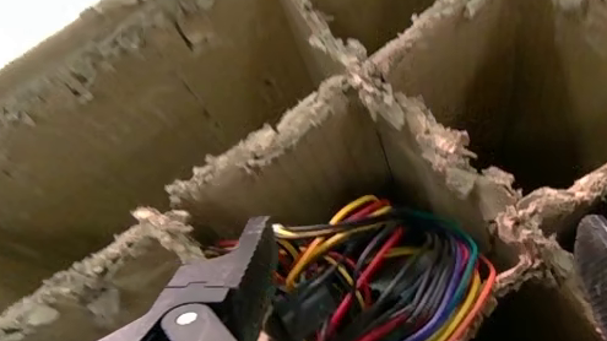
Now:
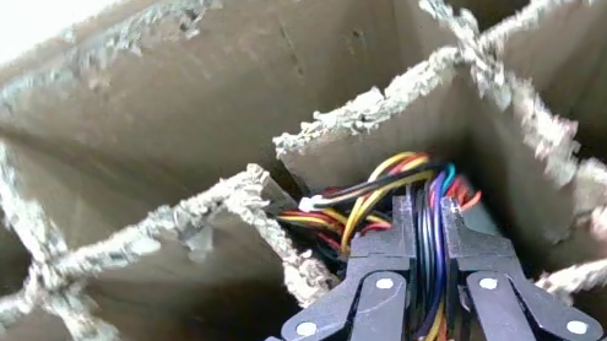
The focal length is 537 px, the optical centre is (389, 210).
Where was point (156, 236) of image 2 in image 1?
[52, 303]
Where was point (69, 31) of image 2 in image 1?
out of view
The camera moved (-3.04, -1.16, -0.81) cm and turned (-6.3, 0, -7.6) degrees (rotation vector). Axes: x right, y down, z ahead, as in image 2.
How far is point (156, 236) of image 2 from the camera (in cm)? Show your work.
In image 1: (52, 303)
Lens distortion: small
Without the rotation = (52, 303) rotated by (6.3, 0, 7.6) degrees = (49, 198)
Shift in x = 49 − 156 = -107 px
Pixels from centre = 49 − 389 = -340 px
Depth = (focal length × move right − pixels from centre × move ahead) ÷ shift = (537 × (-3.04) − (-340) × (-0.81)) ÷ (-107) = (-1632.48 − 275.4) ÷ (-107) = -1907.88 ÷ (-107) = 17.8 cm
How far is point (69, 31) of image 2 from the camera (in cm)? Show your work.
In image 1: out of view, so can't triangulate
Estimated depth ≈ 17.7 cm
